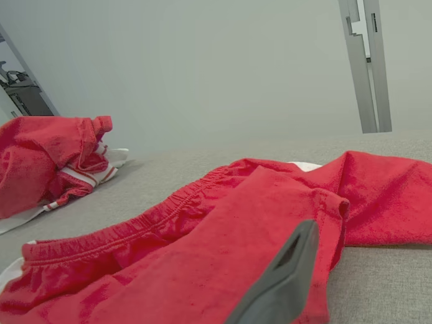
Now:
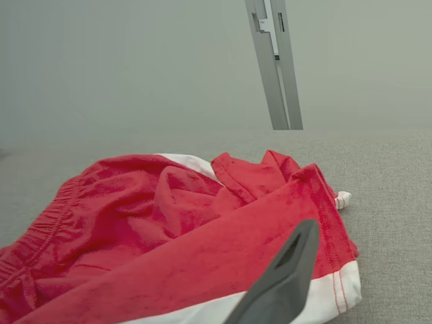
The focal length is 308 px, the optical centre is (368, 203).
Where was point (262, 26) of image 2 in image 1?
[355, 29]
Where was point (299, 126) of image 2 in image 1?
[388, 127]
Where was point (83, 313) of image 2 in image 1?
out of view
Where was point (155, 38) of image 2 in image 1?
[254, 50]
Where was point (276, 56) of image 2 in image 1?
[368, 58]
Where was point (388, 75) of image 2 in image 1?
out of view
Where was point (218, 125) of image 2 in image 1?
[309, 130]
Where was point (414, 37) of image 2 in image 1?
out of view
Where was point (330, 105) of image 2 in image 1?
[421, 104]
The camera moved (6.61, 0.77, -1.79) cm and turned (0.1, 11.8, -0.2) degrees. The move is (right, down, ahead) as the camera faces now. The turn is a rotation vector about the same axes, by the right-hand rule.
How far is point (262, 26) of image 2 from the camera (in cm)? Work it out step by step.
Same point in image 1: (355, 29)
Lens distortion: small
Corrected for the turn = (355, 29) rotated by (-0.1, -11.8, 0.2) degrees = (291, 24)
Shift in x = 291 - 262 = 29 px
Pixels from centre = 291 - 368 = -77 px
Depth = (focal length * move right - pixels from centre * move ahead) / shift = (308 * 6.61 - (-77) * (-1.79)) / 29 = (2035.88 - 137.83) / 29 = 1898.05 / 29 = 65.5 cm
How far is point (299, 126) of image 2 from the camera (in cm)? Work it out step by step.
Same point in image 1: (388, 127)
Lens distortion: small
Corrected for the turn = (388, 127) rotated by (-0.1, -11.8, 0.2) degrees = (325, 127)
Shift in x = 325 - 299 = 26 px
Pixels from centre = 325 - 368 = -43 px
Depth = (focal length * move right - pixels from centre * move ahead) / shift = (308 * 6.61 - (-43) * (-1.79)) / 26 = (2035.88 - 76.97) / 26 = 1958.91 / 26 = 75.3 cm
